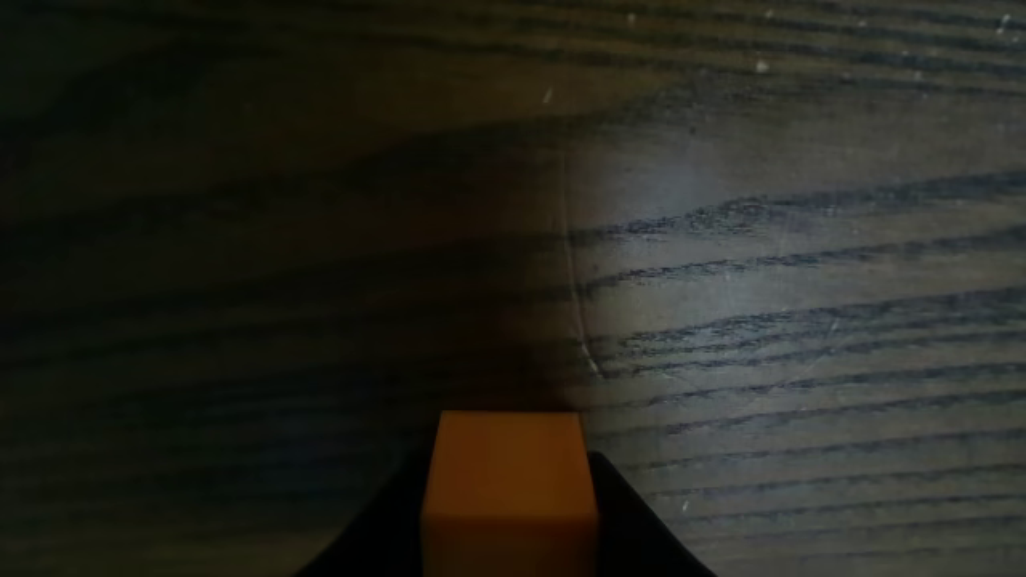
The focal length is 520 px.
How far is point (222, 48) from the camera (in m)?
0.074
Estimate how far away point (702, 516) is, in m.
0.106
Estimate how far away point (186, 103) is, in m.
0.076
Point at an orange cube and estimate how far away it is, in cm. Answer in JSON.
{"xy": [510, 512], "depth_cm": 7.2}
